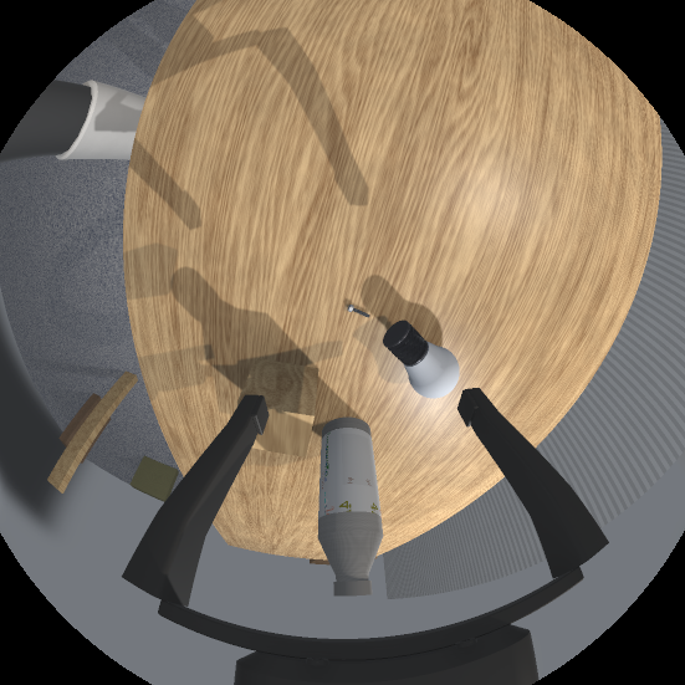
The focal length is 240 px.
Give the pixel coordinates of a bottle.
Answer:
[348,505]

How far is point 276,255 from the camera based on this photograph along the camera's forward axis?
0.166 metres

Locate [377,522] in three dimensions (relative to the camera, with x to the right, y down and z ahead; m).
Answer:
(0.029, 0.148, 0.160)

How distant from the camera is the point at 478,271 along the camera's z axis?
0.173 m

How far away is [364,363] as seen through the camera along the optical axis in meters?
0.217

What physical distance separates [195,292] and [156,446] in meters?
2.709

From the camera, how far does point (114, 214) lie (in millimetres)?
785

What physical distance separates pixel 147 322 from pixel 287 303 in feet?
0.501

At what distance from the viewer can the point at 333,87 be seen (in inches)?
3.96

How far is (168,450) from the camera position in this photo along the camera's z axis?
185.2 cm

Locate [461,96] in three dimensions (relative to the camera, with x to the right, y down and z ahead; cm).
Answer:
(8.9, -18.4, 9.8)

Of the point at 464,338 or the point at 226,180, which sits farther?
the point at 464,338

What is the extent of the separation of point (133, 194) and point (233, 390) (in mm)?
217

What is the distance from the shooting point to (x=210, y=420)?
259 millimetres

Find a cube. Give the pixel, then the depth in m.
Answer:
[284, 404], 0.172 m

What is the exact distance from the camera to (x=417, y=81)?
0.311 feet

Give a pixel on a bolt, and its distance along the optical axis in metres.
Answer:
(357, 311), 0.186 metres

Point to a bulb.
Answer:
[423, 361]

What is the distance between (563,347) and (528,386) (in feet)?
0.226

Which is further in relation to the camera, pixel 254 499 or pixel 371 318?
pixel 254 499

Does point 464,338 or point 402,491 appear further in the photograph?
point 402,491
